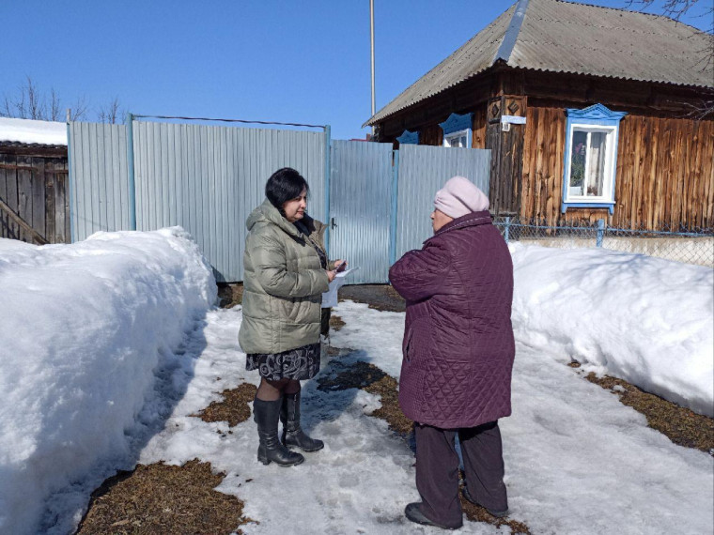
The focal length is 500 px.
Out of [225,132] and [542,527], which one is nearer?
[542,527]

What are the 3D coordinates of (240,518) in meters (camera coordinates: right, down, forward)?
(-0.59, 1.26, 2.53)

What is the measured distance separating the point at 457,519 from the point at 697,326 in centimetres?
284

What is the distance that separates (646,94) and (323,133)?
6986mm

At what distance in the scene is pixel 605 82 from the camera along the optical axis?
10023mm

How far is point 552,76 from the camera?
959 cm

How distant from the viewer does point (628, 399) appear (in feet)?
13.5

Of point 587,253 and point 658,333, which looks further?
point 587,253

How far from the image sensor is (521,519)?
2.56 meters

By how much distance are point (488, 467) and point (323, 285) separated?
4.27ft

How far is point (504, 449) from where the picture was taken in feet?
10.7

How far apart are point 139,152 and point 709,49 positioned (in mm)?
11372

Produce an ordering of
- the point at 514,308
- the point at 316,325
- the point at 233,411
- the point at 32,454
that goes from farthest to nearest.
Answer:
the point at 514,308
the point at 233,411
the point at 316,325
the point at 32,454

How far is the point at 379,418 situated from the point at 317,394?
66 cm

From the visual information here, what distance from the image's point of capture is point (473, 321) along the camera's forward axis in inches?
90.8

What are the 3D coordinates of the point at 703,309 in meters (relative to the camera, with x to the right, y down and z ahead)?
(2.83, 0.34, 4.12)

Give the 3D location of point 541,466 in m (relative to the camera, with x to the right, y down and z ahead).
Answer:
(1.12, 1.21, 3.07)

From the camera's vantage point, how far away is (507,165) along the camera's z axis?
9.55 meters

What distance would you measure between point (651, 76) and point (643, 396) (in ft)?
28.2

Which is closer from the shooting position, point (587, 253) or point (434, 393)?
point (434, 393)

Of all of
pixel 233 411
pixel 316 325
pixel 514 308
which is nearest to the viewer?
pixel 316 325

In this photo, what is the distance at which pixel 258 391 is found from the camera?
2.95 m

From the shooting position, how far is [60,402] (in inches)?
97.3
